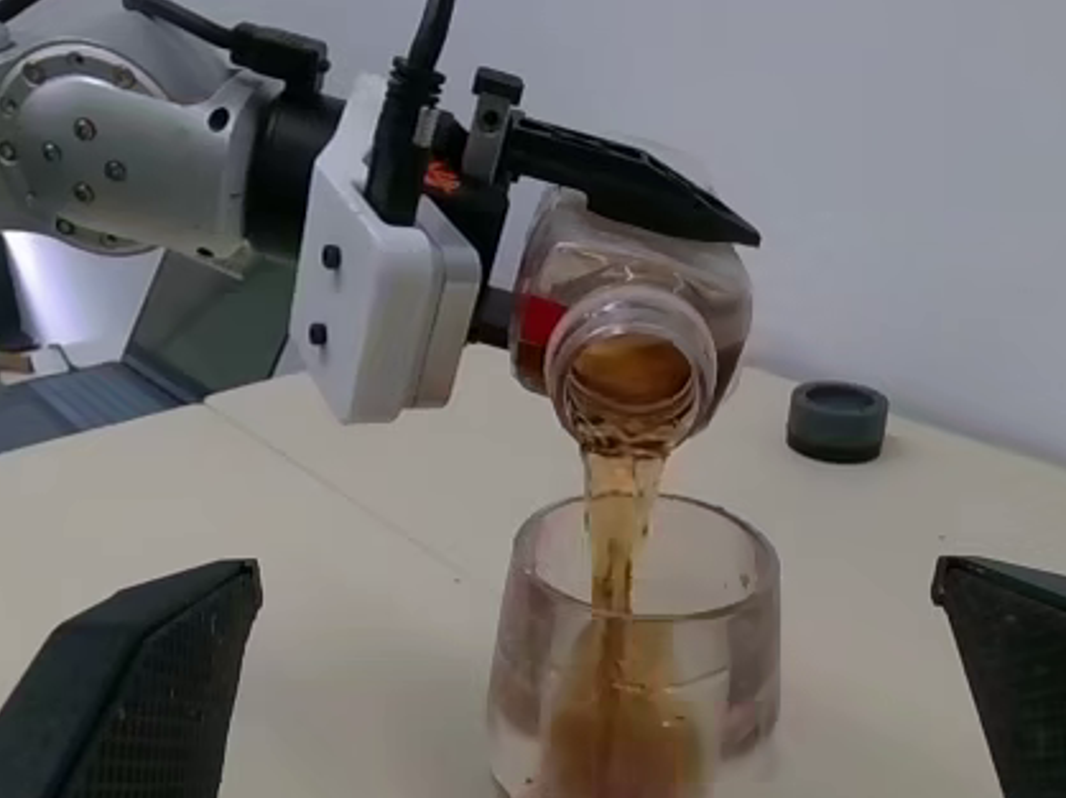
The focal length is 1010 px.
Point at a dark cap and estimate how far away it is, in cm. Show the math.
Location: (837, 419)
Opposite edges: (789, 416), (885, 428)
Span in the image = sqrt((885 - 789)**2 + (428 - 416)**2) = 97 px
Physical span ~ 5.9 cm
Distance from the camera = focal length * physical span / span in the image = 1010 * 5.9 / 97 = 61.4 cm
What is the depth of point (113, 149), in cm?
24.9
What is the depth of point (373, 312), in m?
0.210
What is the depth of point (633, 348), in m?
0.215
